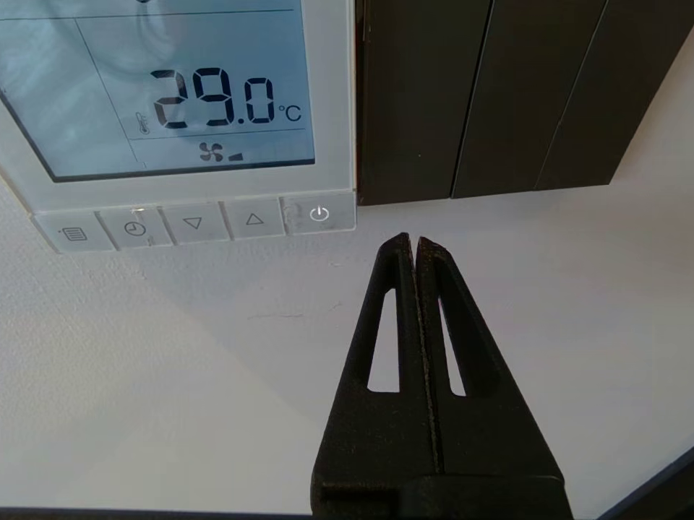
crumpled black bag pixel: Crumpled black bag not visible.
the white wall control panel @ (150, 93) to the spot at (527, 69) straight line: 0.09 m.
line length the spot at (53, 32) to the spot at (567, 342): 0.24 m.
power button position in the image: (318, 214)
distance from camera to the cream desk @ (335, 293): No cream desk in view.
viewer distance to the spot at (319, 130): 0.11 m.
